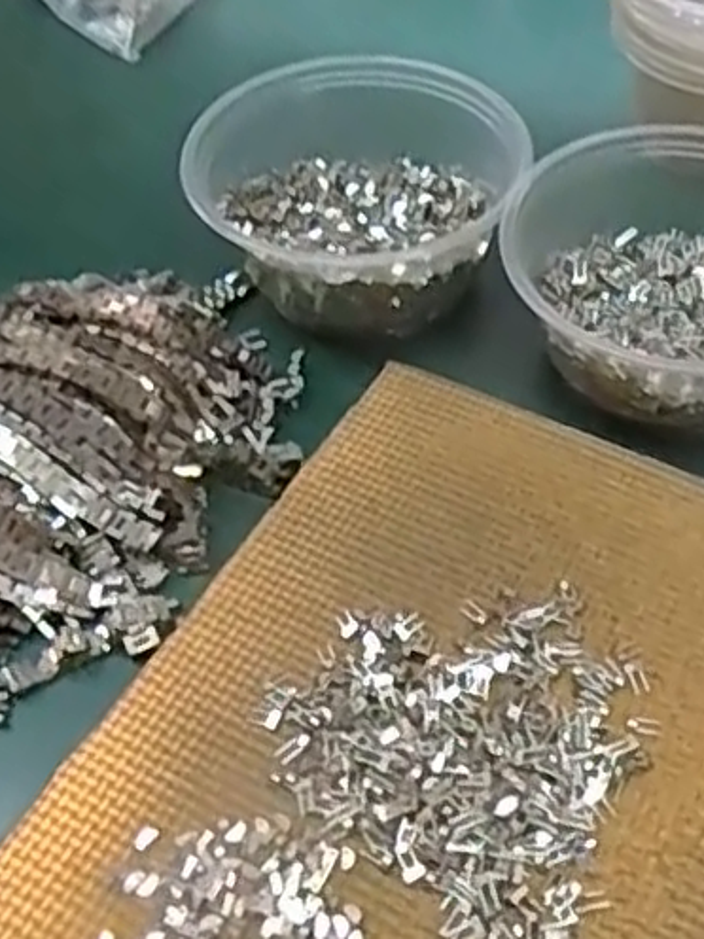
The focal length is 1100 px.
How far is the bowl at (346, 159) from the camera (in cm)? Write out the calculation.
Edges: (178, 163), (532, 163)
True span ≈ 14.7 cm
Apparent span = 532 − 178 = 354 px
Distance = focal length × true span ÷ apparent span = 1100 × 14.7 ÷ 354 = 45.7 cm
